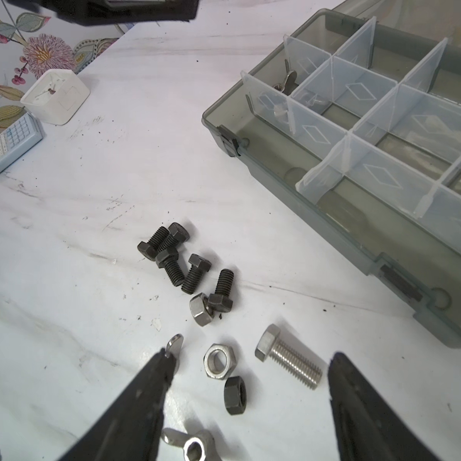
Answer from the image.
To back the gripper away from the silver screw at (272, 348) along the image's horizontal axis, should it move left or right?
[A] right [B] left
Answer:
B
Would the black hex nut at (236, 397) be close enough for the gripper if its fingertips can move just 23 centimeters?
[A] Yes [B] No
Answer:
A
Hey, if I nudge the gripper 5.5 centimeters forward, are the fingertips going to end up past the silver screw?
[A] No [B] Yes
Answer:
A
